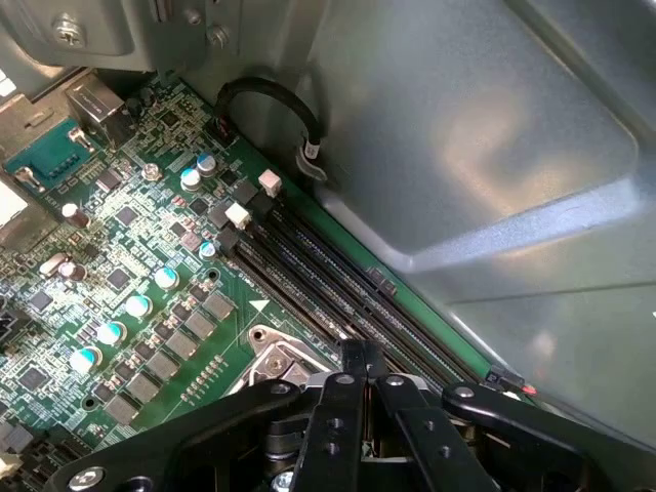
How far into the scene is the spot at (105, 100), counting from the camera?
Estimated at 15 cm.
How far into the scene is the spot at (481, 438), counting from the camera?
Estimated at 10 cm.
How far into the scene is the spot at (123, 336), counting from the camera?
Estimated at 16 cm.
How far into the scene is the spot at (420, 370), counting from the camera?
Estimated at 19 cm.
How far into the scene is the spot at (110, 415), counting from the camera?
Estimated at 15 cm.
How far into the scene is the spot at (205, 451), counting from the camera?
Estimated at 9 cm.
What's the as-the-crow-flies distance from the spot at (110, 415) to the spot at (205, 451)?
They're about 9 cm apart.
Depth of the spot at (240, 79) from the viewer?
Its depth is about 14 cm.
